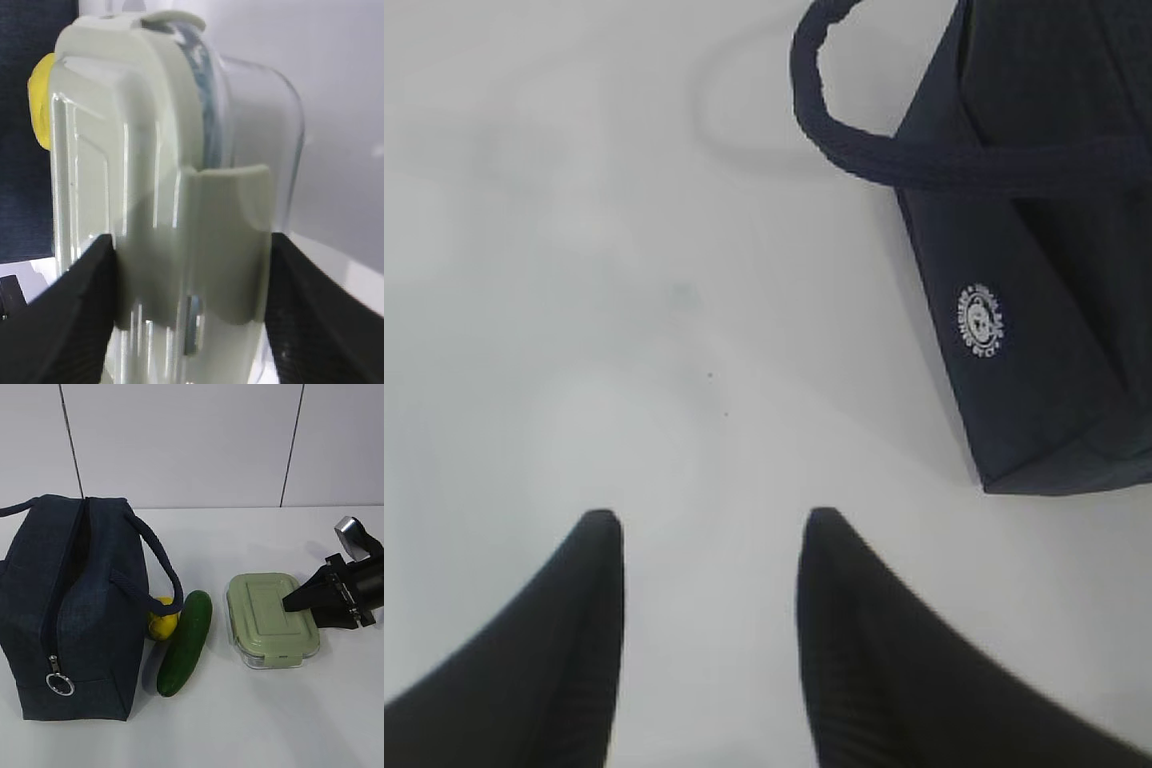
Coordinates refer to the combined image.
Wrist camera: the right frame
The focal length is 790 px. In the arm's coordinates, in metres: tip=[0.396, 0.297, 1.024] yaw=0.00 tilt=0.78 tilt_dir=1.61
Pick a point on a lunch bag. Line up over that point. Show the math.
Lunch bag: pixel (1046, 320)
Spot straight below the gripper: (716, 658)
Gap right in the image ≈ 0.130 m
Gap up in the image ≈ 0.122 m
Image right, in the arm's axes = (cos(yaw), sin(yaw)) = (cos(0.00), sin(0.00)) = (1.000, 0.000)
Image up, in the arm's axes = (-sin(yaw), cos(yaw)) = (0.000, 1.000)
Move = gap right * image right + gap up * image up = 0.130 * (1.000, 0.000) + 0.122 * (0.000, 1.000) = (0.130, 0.122) m
New position = tip + move = (0.396, 0.297) + (0.130, 0.122) = (0.526, 0.419) m
Length of the move = sqrt(0.130^2 + 0.122^2) = 0.178 m
Lined up before moving (within 0.02 m)? 0.178 >= 0.02, so no
